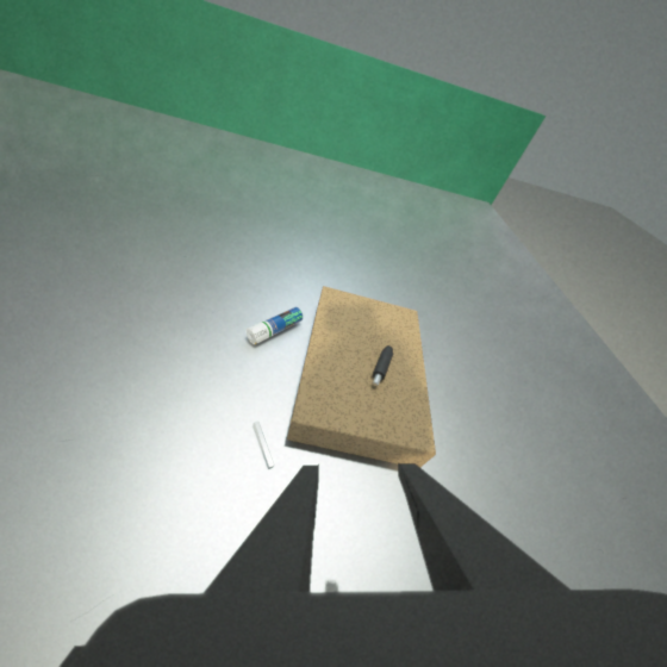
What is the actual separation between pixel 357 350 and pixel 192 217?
0.34 metres

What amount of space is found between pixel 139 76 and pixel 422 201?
70.2 centimetres

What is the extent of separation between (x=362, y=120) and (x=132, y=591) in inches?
35.10

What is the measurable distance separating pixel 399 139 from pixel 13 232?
0.77m

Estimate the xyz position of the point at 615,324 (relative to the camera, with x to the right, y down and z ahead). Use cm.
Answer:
(190.2, -6.0, 206.4)

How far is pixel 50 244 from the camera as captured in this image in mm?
350

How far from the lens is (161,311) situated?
32.2 centimetres

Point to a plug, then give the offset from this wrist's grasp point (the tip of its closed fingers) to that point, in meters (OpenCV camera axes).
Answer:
(382,365), offset (0.034, -0.033, 0.145)

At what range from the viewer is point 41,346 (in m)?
0.27

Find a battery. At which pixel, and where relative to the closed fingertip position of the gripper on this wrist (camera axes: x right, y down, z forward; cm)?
(274, 325), offset (-7.4, -7.0, 18.5)

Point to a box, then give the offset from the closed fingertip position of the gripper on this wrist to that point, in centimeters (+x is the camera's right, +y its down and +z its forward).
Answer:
(349, 390), offset (0.3, -1.2, 13.1)

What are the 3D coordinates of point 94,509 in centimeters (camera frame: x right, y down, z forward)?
(-15.5, 11.4, 19.8)

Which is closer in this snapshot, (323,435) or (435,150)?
(323,435)

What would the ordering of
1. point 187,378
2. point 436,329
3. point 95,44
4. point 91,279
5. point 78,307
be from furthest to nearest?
point 95,44
point 436,329
point 91,279
point 78,307
point 187,378

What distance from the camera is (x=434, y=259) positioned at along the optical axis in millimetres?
555

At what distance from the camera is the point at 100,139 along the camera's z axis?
56.1 cm

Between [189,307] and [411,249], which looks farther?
[411,249]

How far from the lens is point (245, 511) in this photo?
21.7 cm

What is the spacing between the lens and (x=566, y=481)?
29.8cm

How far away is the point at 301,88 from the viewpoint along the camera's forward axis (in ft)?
2.29
